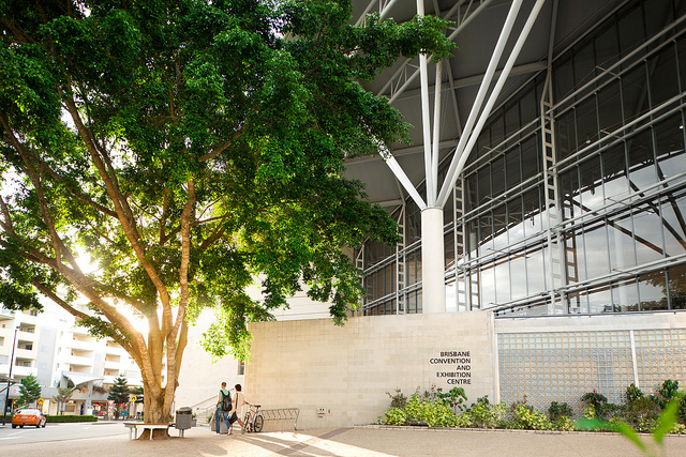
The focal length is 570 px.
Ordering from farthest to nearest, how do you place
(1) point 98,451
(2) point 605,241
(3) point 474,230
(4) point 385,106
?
(3) point 474,230, (2) point 605,241, (4) point 385,106, (1) point 98,451

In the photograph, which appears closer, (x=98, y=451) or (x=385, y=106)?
(x=98, y=451)

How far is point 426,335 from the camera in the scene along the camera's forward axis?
17062mm

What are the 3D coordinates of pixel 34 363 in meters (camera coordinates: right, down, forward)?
(-37.22, 16.31, 68.94)

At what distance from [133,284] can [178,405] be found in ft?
64.2

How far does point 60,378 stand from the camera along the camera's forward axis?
73.6 metres

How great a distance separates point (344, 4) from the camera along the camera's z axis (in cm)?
1355

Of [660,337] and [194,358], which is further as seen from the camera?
[194,358]

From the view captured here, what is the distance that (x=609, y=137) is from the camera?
18000 millimetres

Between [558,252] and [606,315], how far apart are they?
4904mm

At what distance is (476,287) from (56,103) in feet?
59.5

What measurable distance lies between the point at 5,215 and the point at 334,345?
1018 cm

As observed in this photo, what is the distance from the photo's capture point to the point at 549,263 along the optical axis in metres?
20.0

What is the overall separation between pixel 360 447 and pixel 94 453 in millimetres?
5405

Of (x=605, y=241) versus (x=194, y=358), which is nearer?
(x=605, y=241)

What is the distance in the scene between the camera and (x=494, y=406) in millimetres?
15289

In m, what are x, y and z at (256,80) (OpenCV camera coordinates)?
(-1.93, -3.30, 12.74)

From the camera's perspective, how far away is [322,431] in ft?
52.5

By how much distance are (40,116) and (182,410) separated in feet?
29.6

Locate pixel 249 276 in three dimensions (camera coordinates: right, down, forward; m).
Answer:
(-2.91, 1.50, 17.73)

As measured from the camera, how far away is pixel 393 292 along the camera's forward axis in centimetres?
3347

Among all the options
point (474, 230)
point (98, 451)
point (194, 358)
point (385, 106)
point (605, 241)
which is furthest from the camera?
point (194, 358)

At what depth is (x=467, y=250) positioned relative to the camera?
997 inches
